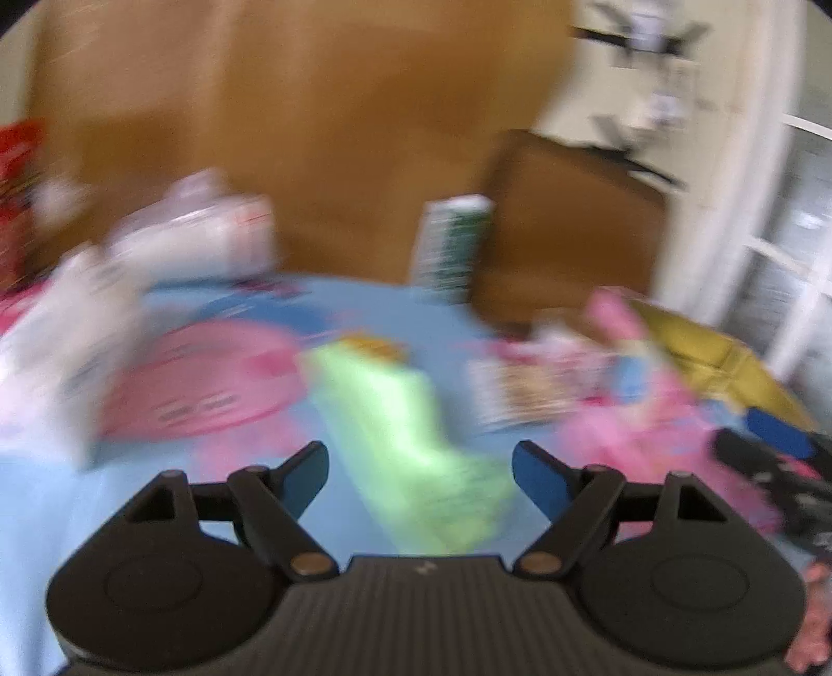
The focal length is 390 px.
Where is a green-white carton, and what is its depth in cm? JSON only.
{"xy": [450, 244], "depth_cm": 43.7}
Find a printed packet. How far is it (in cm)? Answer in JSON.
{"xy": [525, 390], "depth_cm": 29.2}
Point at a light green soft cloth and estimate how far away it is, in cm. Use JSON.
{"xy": [411, 442], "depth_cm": 22.0}
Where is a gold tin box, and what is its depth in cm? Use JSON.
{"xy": [713, 353], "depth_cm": 47.4}
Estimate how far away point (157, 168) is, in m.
0.358
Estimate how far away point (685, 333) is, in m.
0.461
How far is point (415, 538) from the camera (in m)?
0.187
